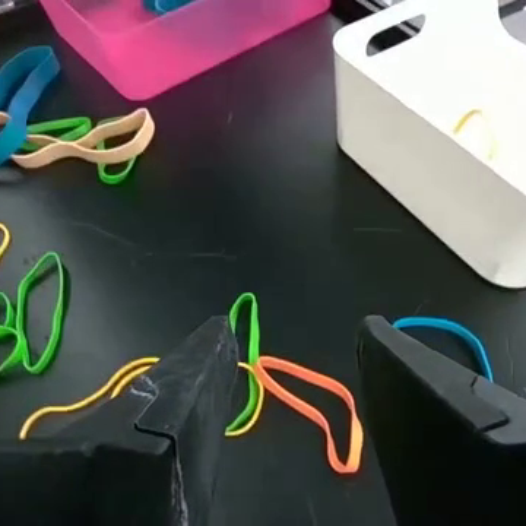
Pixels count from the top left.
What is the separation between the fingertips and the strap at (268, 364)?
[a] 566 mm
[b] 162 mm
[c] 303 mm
b
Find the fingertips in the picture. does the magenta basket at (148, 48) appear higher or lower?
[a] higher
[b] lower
a
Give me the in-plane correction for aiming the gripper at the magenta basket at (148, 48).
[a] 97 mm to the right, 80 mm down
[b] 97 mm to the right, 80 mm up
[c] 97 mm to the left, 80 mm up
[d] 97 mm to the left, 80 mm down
c
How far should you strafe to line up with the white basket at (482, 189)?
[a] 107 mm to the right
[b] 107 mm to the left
a
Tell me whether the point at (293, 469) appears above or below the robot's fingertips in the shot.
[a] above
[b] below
b
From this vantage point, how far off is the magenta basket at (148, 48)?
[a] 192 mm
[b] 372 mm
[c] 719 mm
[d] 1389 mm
b
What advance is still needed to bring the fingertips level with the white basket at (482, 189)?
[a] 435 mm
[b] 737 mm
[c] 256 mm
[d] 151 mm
d
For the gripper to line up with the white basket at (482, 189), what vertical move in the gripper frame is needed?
3 mm up
